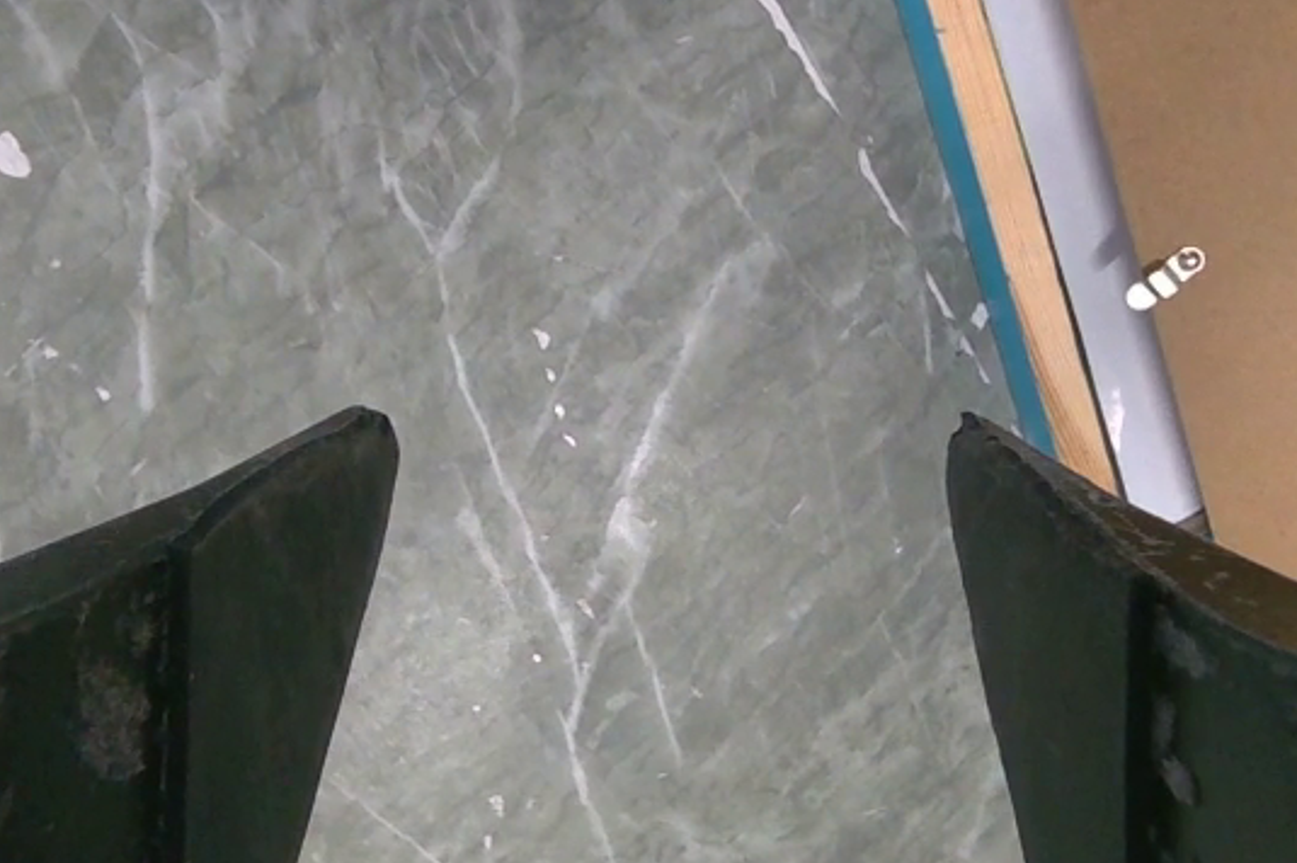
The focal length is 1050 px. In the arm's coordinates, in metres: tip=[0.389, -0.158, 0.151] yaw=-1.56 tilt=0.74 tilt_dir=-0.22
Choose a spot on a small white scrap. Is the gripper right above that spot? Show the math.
Small white scrap: pixel (1, 156)
Going straight down, the gripper lands at: (580, 285)
Offset right in the picture ≈ -0.138 m
Offset up in the picture ≈ 0.034 m
Picture right, in the arm's axes = (cos(yaw), sin(yaw)) = (cos(-1.56), sin(-1.56)) = (0.011, -1.000)
Picture up, in the arm's axes = (-sin(yaw), cos(yaw)) = (1.000, 0.011)
Move = offset right × picture right + offset up × picture up = -0.138 × (0.011, -1.000) + 0.034 × (1.000, 0.011) = (0.032, 0.138) m
Target = tip + move = (0.389, -0.158) + (0.032, 0.138) = (0.421, -0.020) m
Length of the move = √(0.032² + 0.138²) = 0.142 m
Lined up (within 0.02 m)? 0.142 ≥ 0.02, so no
